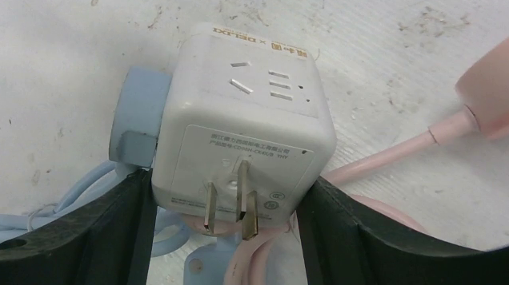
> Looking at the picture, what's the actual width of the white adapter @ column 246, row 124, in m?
0.05 metres
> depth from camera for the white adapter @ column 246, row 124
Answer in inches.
4 inches
